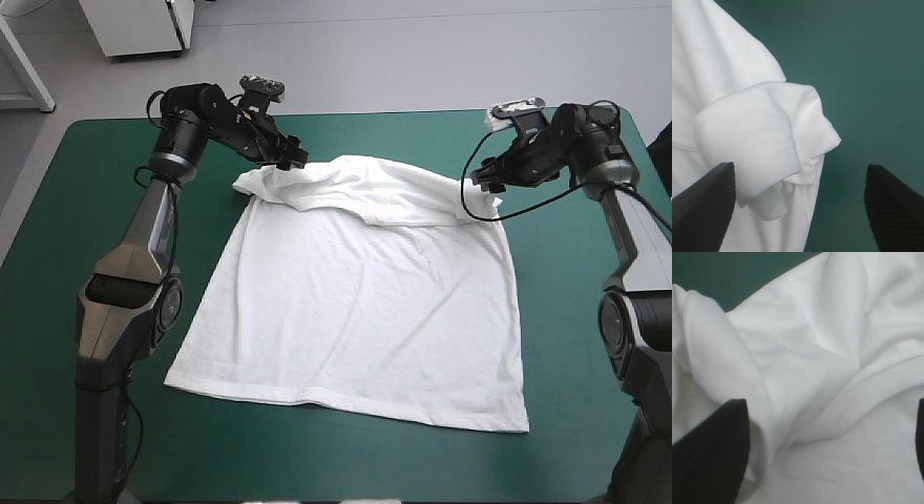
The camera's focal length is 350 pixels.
Distance of the shirt at pixel column 906, row 320 from the gripper fingertips, in m? Tell me briefly.
Roughly 0.160 meters.
